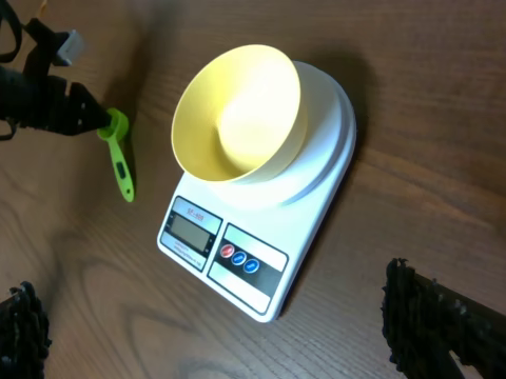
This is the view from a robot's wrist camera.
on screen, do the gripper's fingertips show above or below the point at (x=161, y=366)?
The gripper's fingertips appear above the point at (x=161, y=366) in the picture.
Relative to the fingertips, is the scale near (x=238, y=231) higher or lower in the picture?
The scale near (x=238, y=231) is higher in the picture.
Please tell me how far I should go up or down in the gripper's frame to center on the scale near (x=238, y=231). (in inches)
The up/down offset of the scale near (x=238, y=231) from the tool axis, in the gripper's own frame, is 3.6 inches down.
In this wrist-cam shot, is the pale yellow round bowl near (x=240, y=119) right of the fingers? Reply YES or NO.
YES.
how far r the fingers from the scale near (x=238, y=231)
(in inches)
Distance from the claw tips to the scale is estimated at 8.5 inches.
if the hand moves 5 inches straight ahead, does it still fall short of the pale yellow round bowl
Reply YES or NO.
YES.
